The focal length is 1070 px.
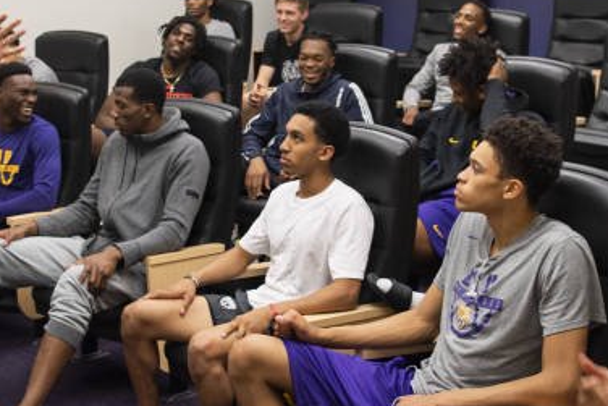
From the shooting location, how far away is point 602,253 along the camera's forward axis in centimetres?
239

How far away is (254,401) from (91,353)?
5.33ft

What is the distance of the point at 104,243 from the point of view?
362 cm

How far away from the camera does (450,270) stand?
2.59 meters

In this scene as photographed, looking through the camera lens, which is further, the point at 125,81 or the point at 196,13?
the point at 196,13

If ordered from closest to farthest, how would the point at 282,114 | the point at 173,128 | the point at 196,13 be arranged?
the point at 173,128
the point at 282,114
the point at 196,13

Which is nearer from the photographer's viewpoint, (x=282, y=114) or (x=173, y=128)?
(x=173, y=128)

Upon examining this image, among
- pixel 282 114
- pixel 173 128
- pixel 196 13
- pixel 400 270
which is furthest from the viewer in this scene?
pixel 196 13

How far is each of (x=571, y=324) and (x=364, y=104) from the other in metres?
2.32

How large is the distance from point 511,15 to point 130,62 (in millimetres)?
2622

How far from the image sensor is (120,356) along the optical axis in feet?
13.5

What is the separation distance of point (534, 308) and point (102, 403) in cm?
183

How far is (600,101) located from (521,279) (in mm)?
3833

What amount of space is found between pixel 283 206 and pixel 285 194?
0.05 meters

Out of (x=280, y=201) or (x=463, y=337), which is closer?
(x=463, y=337)

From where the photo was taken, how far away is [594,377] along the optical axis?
69.4 inches

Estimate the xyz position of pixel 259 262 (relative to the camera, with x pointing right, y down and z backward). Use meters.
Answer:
(-0.14, 0.19, -3.46)

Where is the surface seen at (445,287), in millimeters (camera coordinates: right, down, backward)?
(347, 207, -2617)

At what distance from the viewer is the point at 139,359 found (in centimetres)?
316

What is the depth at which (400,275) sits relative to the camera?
121 inches

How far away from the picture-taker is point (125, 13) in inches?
287

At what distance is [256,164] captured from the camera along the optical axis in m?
4.32

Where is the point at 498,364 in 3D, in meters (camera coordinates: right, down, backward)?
(0.43, 0.36, -2.36)
